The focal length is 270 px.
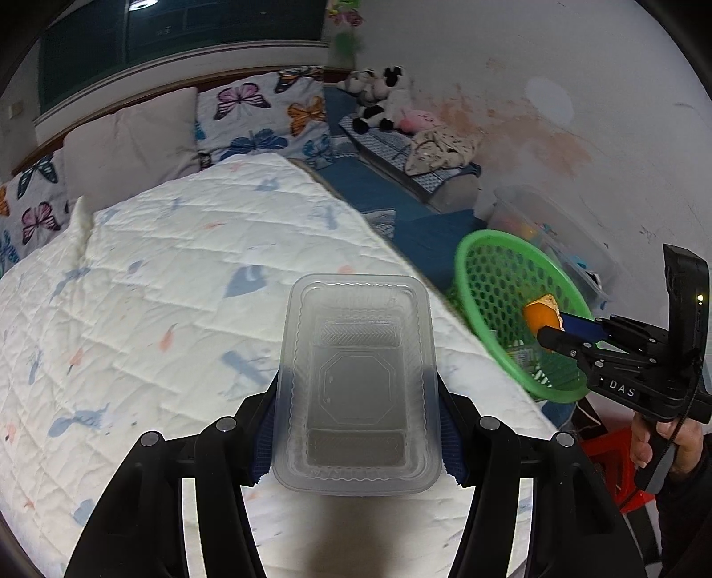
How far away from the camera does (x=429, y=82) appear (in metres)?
0.908

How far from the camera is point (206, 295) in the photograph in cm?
23.9

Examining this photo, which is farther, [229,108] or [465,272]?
[229,108]

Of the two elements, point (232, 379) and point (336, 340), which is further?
point (232, 379)

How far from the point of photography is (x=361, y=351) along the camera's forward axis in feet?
0.433

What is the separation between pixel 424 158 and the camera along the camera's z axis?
86.6cm

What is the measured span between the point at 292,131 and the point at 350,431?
1125 millimetres

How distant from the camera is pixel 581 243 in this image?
2.221 feet

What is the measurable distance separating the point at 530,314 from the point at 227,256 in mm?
308

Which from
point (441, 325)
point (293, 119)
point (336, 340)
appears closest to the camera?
point (336, 340)

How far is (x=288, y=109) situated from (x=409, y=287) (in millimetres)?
1077

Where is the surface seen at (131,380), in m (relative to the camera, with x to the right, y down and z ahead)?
(-0.193, 0.068, 0.171)

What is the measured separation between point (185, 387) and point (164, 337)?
0.057 meters

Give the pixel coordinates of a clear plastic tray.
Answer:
(356, 381)

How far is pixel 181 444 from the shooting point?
6.8 cm

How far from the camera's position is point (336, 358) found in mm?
130

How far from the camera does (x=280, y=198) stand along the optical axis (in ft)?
1.171

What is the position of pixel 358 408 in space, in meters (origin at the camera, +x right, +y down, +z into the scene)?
(0.002, 0.048, 0.118)
